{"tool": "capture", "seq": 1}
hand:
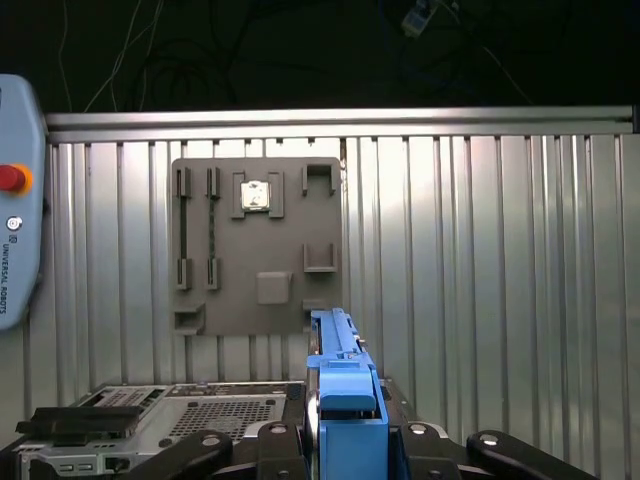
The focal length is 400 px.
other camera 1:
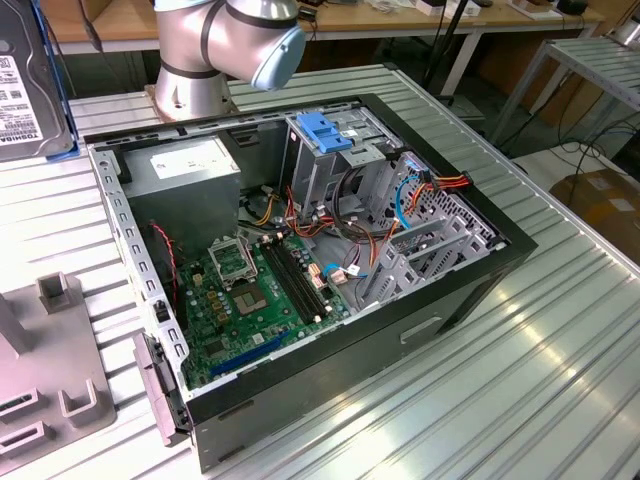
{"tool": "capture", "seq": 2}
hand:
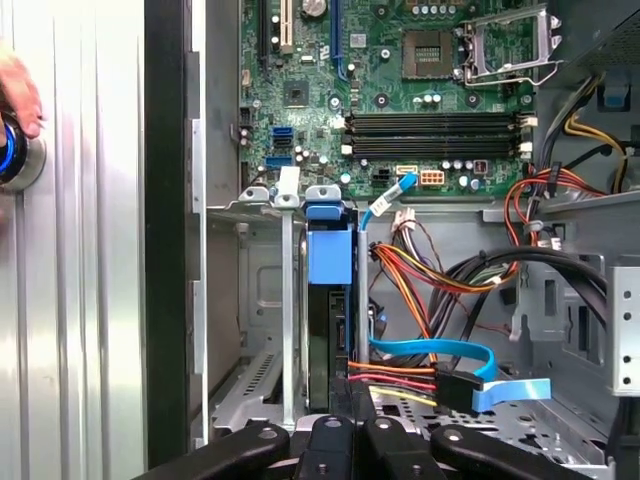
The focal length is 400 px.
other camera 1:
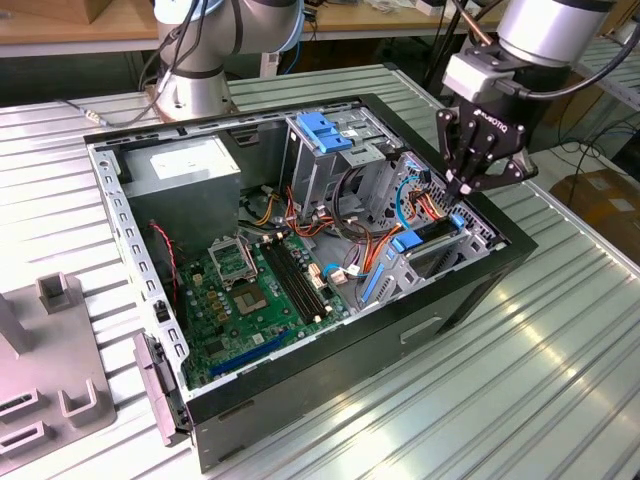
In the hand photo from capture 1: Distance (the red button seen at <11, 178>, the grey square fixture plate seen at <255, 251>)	27.9 centimetres
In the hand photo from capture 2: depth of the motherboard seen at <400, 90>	33.4 centimetres
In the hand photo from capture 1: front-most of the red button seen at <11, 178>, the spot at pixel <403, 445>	the spot at pixel <403, 445>
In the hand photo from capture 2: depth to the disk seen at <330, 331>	20.1 centimetres
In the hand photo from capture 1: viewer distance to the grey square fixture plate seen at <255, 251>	48.2 centimetres
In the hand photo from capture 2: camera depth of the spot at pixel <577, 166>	33.6 centimetres
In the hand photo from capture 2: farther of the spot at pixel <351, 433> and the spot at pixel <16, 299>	the spot at pixel <16, 299>
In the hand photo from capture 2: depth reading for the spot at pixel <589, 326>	32.3 centimetres
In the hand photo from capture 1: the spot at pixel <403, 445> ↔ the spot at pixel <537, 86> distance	156.0 centimetres
